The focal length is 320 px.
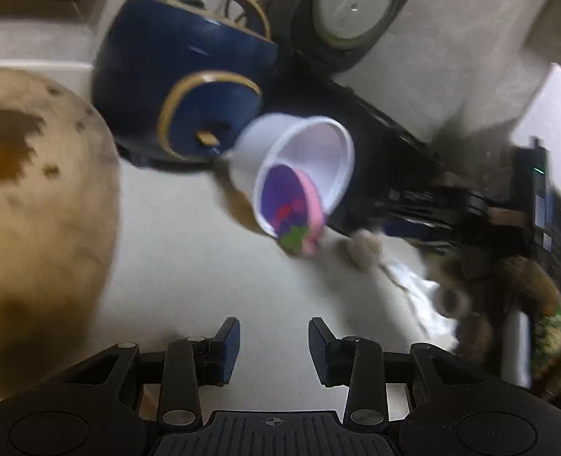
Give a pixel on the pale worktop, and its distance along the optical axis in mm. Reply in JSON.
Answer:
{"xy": [195, 274], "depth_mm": 263}

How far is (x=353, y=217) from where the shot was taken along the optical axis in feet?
1.412

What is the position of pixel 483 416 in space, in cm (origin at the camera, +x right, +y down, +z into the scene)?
(4.5, 4.1, 5.0)

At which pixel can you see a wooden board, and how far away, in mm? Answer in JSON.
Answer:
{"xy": [12, 231], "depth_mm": 134}

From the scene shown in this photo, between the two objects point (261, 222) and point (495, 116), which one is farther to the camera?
point (495, 116)

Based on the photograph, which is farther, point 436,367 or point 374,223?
point 374,223

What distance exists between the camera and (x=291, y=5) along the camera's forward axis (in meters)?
0.418

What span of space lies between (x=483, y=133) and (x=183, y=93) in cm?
59.7

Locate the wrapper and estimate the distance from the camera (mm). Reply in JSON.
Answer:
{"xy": [297, 218], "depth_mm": 342}

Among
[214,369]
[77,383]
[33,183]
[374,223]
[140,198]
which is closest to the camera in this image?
[77,383]

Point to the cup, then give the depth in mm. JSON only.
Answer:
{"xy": [316, 153], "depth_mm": 393}

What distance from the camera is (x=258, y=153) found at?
0.305 m

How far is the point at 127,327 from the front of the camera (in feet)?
0.628

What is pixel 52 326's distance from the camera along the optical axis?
0.120 meters

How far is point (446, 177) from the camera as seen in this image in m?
0.620

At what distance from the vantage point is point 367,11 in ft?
1.621

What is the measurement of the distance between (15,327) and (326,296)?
0.288 meters

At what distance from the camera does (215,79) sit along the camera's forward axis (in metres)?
0.273

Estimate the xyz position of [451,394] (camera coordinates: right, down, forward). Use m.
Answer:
(0.042, 0.039, 0.060)

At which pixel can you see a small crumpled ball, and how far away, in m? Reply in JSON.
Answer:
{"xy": [363, 248], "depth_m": 0.401}

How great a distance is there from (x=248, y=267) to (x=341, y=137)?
0.601ft

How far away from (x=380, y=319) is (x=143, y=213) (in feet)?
0.934
